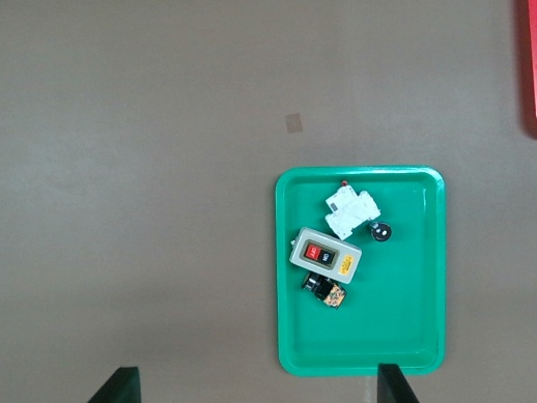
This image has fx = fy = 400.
Q: Estimate the green tray's real width, not how big it looks in the image. In mm, please.
A: 262
Q: Range to the green tray, in mm?
A: 657
